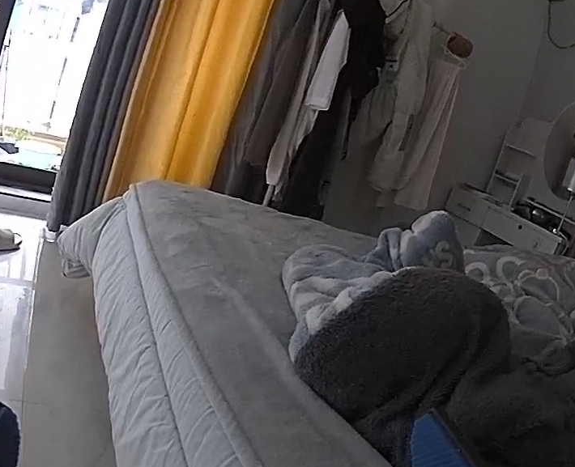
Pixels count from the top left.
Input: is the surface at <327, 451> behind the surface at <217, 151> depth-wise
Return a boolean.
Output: False
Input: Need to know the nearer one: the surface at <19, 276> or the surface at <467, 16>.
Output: The surface at <19, 276>, I think.
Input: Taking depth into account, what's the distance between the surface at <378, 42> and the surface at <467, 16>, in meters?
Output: I'd say 0.89 metres.
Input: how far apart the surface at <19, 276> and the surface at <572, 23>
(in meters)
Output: 3.07 metres or so.
